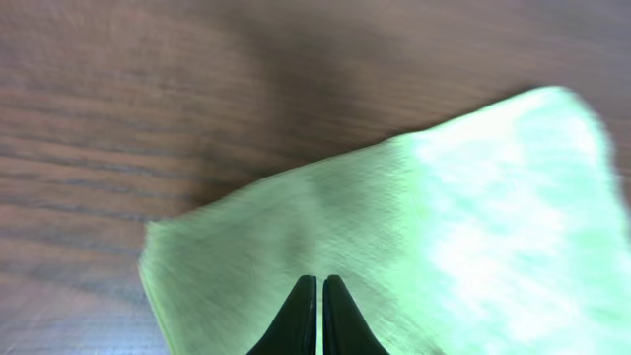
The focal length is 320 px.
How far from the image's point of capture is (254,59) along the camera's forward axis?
0.17 m

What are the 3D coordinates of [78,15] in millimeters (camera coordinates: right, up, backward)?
(-113, 77, -150)

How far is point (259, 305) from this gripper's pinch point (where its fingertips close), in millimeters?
65

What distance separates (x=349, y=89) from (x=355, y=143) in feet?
0.11

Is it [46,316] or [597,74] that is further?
[597,74]

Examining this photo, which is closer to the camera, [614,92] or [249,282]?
[249,282]

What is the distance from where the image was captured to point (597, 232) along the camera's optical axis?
22.1cm

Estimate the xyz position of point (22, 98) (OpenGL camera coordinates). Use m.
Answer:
(-0.128, 0.035, -0.137)

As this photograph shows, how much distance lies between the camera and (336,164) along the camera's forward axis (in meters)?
0.17

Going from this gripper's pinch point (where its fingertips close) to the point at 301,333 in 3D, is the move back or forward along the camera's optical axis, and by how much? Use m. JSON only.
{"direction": "back", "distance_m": 0.034}

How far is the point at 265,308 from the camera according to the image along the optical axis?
149 millimetres

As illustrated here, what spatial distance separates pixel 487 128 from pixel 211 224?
17.8 cm

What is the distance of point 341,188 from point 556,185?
0.516ft

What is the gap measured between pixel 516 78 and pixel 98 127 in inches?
10.16

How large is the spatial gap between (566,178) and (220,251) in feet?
0.76

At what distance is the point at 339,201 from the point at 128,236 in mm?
100

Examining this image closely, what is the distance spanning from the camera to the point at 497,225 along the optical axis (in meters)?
0.20

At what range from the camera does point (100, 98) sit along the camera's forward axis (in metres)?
0.15

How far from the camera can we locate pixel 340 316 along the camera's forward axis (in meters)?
0.07

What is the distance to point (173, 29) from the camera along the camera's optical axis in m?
0.16

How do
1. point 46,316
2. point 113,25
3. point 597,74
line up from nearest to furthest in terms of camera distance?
point 46,316 → point 113,25 → point 597,74

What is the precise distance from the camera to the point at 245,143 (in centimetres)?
16.2

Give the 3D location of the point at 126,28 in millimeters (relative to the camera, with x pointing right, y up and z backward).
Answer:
(-94, 73, -155)

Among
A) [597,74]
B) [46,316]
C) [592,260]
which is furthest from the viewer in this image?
[597,74]

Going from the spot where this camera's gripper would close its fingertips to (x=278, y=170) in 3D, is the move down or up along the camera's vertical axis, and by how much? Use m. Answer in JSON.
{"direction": "up", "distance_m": 0.038}

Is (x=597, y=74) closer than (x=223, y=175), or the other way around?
(x=223, y=175)

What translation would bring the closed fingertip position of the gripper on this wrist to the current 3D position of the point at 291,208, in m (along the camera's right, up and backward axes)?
(-0.013, 0.018, -0.066)
